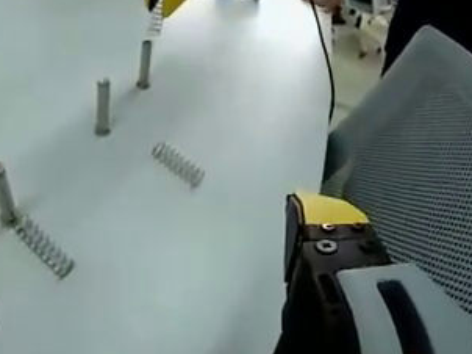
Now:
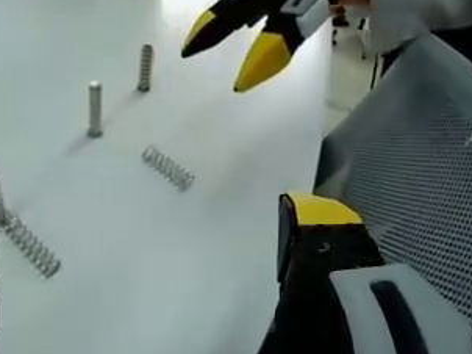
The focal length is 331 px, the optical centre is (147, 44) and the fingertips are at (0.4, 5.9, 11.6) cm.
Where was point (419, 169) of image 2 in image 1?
[424, 165]
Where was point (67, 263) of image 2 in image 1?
[80, 262]
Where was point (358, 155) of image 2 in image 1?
[362, 151]
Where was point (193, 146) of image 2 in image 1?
[202, 141]
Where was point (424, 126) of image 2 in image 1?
[429, 121]
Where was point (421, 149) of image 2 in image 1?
[425, 145]
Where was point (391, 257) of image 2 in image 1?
[399, 252]
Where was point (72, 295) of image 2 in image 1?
[83, 293]
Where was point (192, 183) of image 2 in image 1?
[202, 179]
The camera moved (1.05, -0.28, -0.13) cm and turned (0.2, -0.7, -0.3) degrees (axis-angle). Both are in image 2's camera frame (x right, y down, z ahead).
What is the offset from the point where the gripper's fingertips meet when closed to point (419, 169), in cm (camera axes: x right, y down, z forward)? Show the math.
Match in image 1: (424, 165)
Lens distortion: too large to triangulate
Depth ≈ 17.7 cm
Right of the camera ≈ 21.1 cm
Down from the camera ≈ 9.7 cm
Offset = (right, down, depth) - fingertips = (21.1, 9.7, 17.7) - (0.4, 5.9, 11.6) = (20.7, 3.8, 6.1) cm
Between the fingers? no
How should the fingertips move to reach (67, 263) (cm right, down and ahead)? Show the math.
Match in image 1: (80, 262)
Lens distortion: too large to triangulate
Depth ≈ 18.7 cm
Right of the camera ≈ -5.4 cm
Down from the camera ≈ 15.0 cm
Offset = (right, down, depth) - fingertips = (-5.4, 15.0, 18.7) - (0.4, 5.9, 11.6) = (-5.8, 9.1, 7.1) cm
Between the fingers? no
